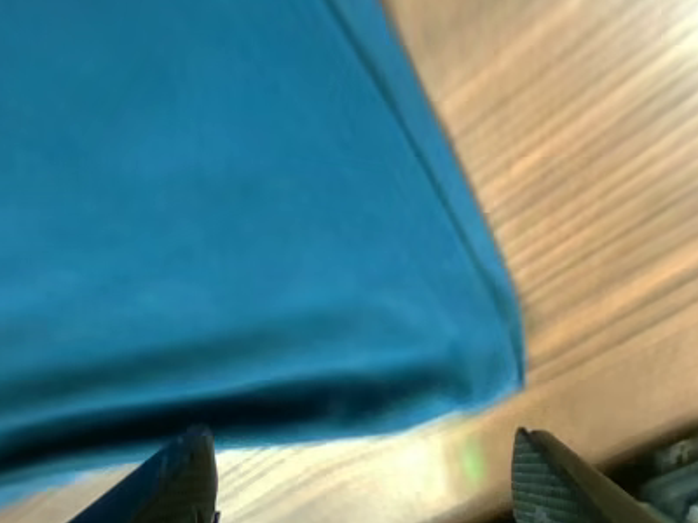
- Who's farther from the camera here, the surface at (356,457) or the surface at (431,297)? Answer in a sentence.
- Comparing the surface at (356,457) with the surface at (431,297), the object at greater depth is the surface at (356,457).
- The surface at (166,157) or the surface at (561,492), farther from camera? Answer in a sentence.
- From the camera's viewpoint, the farther of the surface at (166,157) and the surface at (561,492) is the surface at (166,157).
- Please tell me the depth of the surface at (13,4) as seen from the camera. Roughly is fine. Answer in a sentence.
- Measured from the camera, the surface at (13,4) is 16 cm away.
